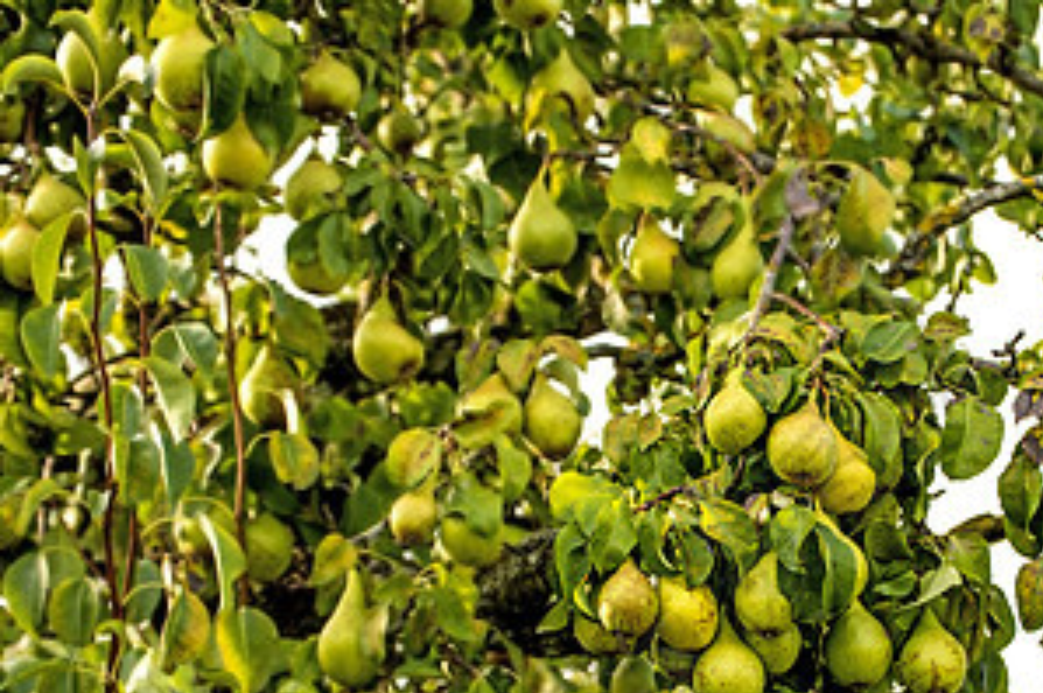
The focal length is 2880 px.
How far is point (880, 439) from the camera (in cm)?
203.6
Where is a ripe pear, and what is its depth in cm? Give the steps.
Position in the image: (355, 638)
Edges: (348, 687), (358, 572)
Size in pixels = √((358 − 348)² + (687 − 572)²) = 115 px
Real size ≈ 9.7 cm
Distance from the camera = focal length × real size ÷ size in pixels = 2880 × 9.7 ÷ 115 = 242.9 cm
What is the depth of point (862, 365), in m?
2.102
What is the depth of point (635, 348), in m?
2.891
